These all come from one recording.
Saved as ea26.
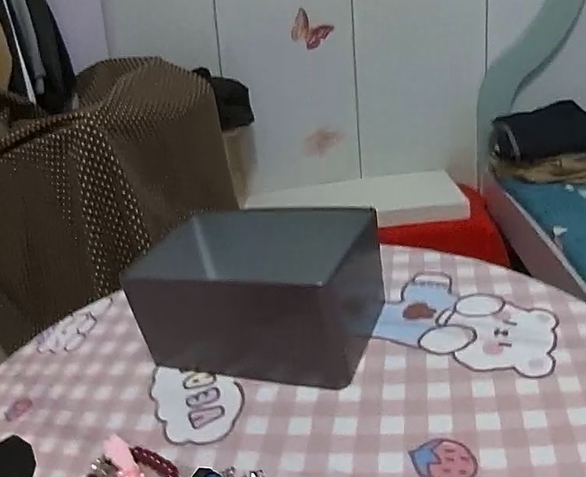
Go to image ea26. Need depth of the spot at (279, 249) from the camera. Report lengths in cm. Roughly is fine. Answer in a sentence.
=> The picture puts the spot at (279, 249) at a depth of 28 cm.
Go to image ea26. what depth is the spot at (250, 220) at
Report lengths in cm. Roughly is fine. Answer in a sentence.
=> The distance from the camera to the spot at (250, 220) is 33 cm.
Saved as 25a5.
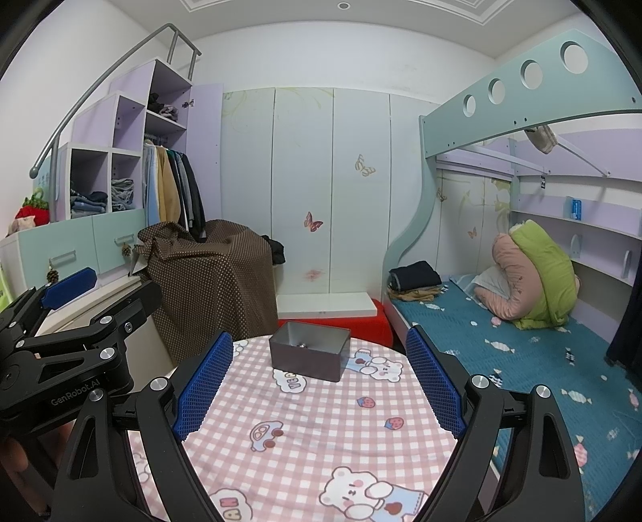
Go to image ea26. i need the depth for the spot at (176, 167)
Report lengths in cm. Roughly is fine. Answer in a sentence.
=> The camera depth at the spot at (176, 167) is 96 cm.
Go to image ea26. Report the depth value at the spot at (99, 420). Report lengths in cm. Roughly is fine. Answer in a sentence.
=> The picture puts the spot at (99, 420) at a depth of 28 cm.
